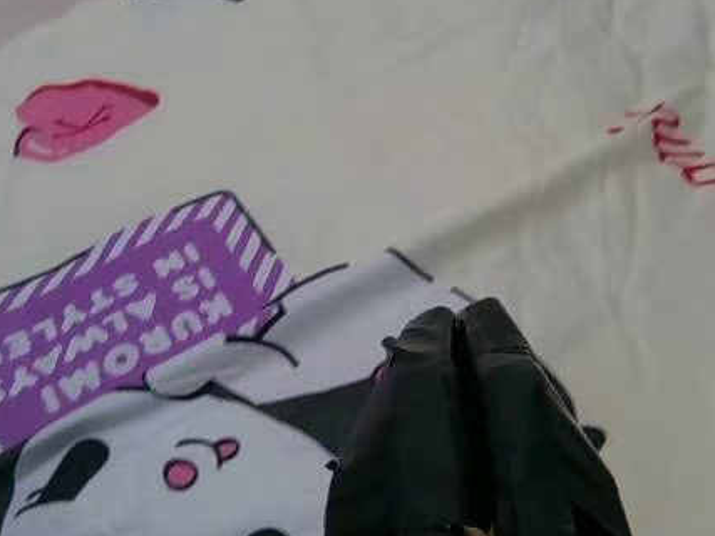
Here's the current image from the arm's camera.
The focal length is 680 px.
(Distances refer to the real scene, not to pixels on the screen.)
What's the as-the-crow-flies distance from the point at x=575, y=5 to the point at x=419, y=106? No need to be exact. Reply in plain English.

Roughly 0.13m.

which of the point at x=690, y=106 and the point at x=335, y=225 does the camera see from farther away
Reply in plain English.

The point at x=690, y=106 is the farther one.

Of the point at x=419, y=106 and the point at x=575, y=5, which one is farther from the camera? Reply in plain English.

Farther: the point at x=575, y=5

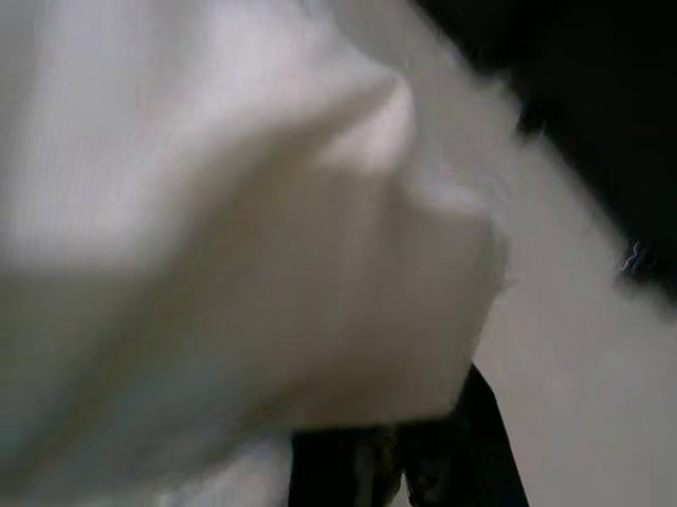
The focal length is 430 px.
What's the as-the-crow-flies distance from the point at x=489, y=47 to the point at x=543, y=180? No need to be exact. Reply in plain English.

Roughly 0.27m.

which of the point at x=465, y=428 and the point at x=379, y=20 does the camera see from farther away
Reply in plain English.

The point at x=379, y=20 is the farther one.

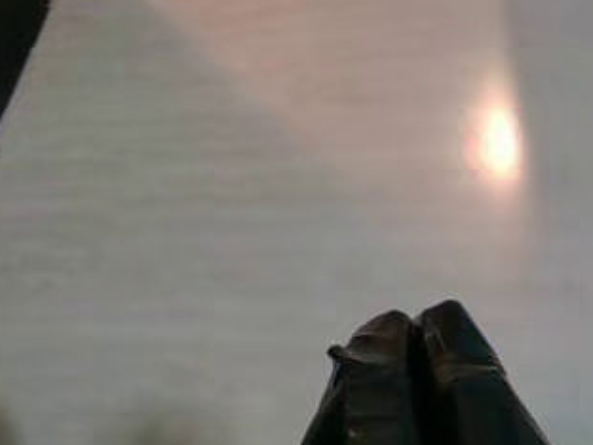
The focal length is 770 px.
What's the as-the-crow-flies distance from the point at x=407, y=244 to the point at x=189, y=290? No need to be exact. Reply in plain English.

Roughly 0.27m.

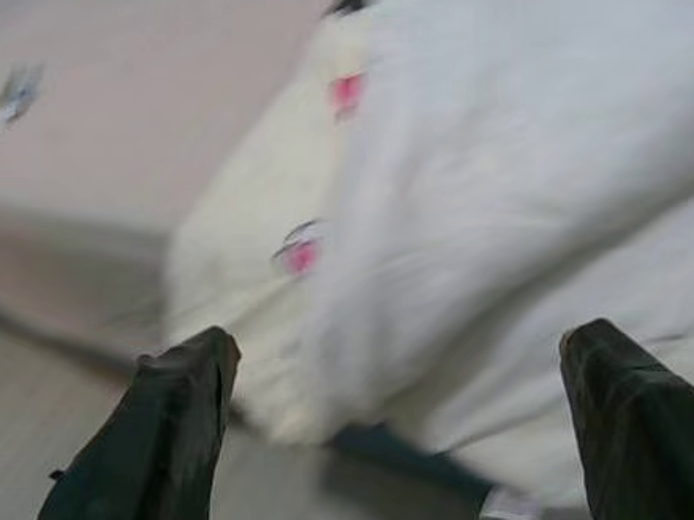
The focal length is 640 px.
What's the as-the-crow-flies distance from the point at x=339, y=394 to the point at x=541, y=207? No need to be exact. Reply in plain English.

Roughly 0.18m.

